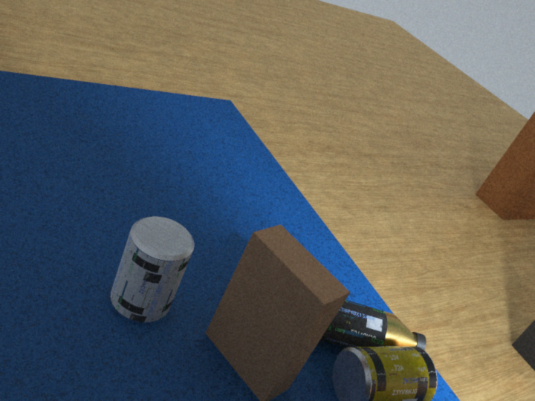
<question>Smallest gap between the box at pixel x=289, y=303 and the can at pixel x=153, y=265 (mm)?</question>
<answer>53 mm</answer>
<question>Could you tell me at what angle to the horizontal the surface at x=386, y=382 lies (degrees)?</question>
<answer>43°</answer>
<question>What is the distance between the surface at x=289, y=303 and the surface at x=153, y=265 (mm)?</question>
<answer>154 mm</answer>
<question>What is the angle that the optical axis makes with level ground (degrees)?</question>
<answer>31°</answer>
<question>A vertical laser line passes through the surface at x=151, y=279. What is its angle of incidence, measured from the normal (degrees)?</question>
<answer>90°</answer>
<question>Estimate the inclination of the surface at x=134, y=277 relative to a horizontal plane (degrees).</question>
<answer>90°</answer>
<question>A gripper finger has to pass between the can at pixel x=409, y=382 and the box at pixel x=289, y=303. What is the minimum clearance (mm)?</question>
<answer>61 mm</answer>
